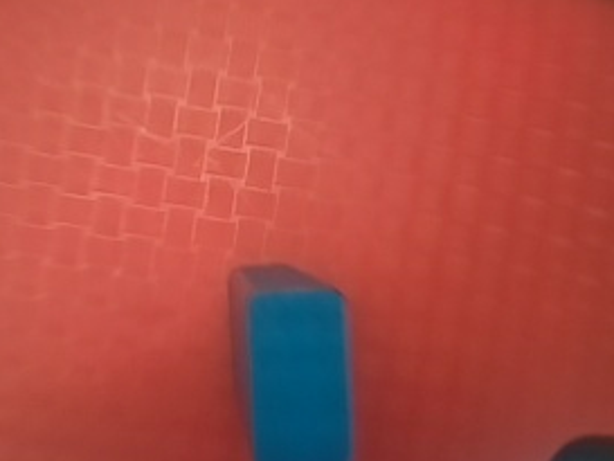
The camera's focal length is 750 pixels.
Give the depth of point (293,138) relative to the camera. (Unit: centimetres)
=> approximately 17.6 cm
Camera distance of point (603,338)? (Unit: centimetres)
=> approximately 18.9 cm
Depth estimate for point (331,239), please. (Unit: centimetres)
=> approximately 17.8 cm
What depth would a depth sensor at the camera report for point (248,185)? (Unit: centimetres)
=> approximately 17.4 cm
